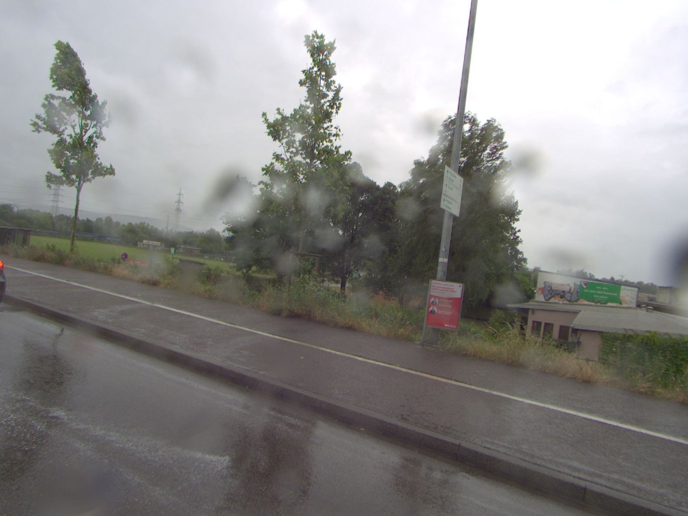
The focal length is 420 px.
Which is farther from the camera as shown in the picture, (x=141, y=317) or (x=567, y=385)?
(x=141, y=317)

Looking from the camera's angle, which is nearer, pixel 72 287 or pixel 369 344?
pixel 369 344

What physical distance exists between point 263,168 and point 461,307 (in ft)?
23.7

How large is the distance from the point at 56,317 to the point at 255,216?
138 feet

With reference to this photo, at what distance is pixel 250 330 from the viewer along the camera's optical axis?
7733mm

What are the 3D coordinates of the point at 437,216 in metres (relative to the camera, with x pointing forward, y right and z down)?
(33.48, 7.35, -3.09)

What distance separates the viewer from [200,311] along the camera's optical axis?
8.99 metres

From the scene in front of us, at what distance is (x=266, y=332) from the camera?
25.5 feet

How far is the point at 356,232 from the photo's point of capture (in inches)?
1692

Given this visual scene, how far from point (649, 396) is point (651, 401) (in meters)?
0.32

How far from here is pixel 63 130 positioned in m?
16.6

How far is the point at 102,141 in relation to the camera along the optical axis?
1855 cm

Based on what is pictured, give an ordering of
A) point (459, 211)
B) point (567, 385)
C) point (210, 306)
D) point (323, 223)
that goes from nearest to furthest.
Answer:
1. point (567, 385)
2. point (459, 211)
3. point (210, 306)
4. point (323, 223)

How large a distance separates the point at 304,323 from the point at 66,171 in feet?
44.4

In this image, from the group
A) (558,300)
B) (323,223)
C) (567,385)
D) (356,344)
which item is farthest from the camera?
(558,300)

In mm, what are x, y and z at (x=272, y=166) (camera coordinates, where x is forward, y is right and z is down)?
(10471, -1763, -2168)

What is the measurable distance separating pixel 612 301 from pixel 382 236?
96.2ft

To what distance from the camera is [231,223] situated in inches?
1705

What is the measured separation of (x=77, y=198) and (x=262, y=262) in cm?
2752

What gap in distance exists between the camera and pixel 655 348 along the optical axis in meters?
15.8

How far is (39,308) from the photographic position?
7.51 m

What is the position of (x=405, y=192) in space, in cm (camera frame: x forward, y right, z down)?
(3405, 491, -497)

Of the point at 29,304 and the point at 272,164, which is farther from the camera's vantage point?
the point at 272,164
